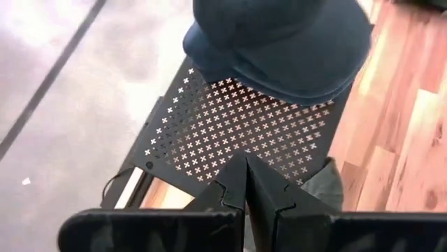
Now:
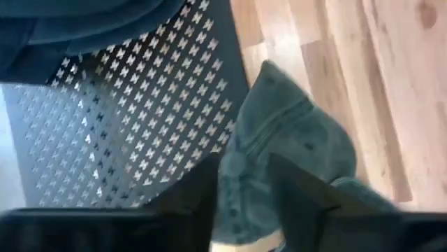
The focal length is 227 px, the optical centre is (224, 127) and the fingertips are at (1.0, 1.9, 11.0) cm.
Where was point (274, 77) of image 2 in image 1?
[335, 174]
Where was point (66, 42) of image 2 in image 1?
[241, 75]
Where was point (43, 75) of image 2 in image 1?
[214, 79]
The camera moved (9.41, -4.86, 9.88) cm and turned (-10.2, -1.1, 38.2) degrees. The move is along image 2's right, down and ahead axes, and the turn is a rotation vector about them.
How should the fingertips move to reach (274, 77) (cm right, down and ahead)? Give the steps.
Same point in image 1: (335, 174)
Lens distortion: small
With the camera's turn undone = (335, 174) rotated by (10.2, 1.1, -38.2) degrees = (333, 55)
Parallax in x = 333 - 274 = 59 px
Pixels from centre = 333 - 224 = 109 px
Depth = (focal length × move right - pixels from centre × move ahead) / parallax = (227 × 9.41 - 109 × 9.88) / 59 = (2136.07 - 1076.92) / 59 = 1059.15 / 59 = 18.0 cm
Right of the camera = (x - centre x) × depth / focal length = (274 - 224) × 18.0 / 227 = 4.0 cm
Down from the camera = (y - centre y) × depth / focal length = (77 - 127) × 18.0 / 227 = -4.0 cm
From the fingertips = (right, down, depth) - fingertips = (4.0, -4.0, 18.0) - (1.0, 1.9, 11.0) = (3.0, -5.9, 7.0) cm
Is that point where the fingertips would close? no
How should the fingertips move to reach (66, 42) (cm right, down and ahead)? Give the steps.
Same point in image 1: (241, 75)
Lens distortion: small
With the camera's turn undone = (241, 75) rotated by (10.2, 1.1, -38.2) degrees = (195, 32)
Parallax in x = 195 - 66 = 129 px
Pixels from centre = 195 - 224 = -29 px
Depth = (focal length × move right - pixels from centre × move ahead) / parallax = (227 × 9.41 - (-29) × 9.88) / 129 = (2136.07 - (-286.52)) / 129 = 2422.59 / 129 = 18.8 cm
Right of the camera ≈ -13.3 cm
Down from the camera ≈ -7.2 cm
From the fingertips = (right, down, depth) - fingertips = (-13.3, -7.2, 18.8) - (1.0, 1.9, 11.0) = (-14.3, -9.1, 7.8) cm
Is that point where the fingertips would close? no
